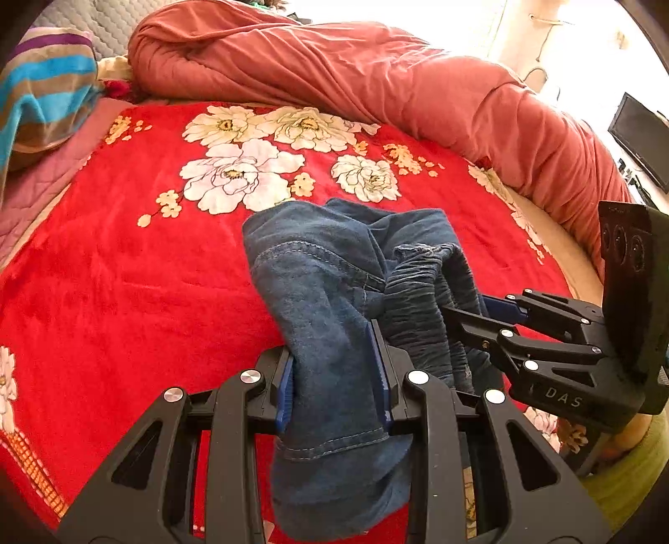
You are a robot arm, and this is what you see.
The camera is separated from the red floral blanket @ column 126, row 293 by 17.4 centimeters.
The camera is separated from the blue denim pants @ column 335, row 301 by 12.6 centimeters.
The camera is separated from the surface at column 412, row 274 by 13.4 centimeters.
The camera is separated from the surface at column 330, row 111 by 45.7 centimeters.
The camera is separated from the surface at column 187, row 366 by 15.9 centimeters.
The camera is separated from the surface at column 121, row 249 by 19.6 centimeters.
